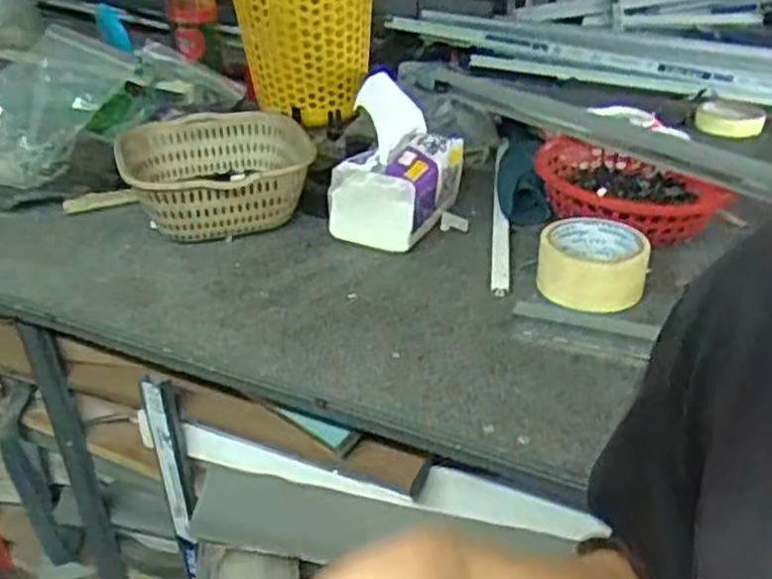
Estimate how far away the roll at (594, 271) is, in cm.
68.9
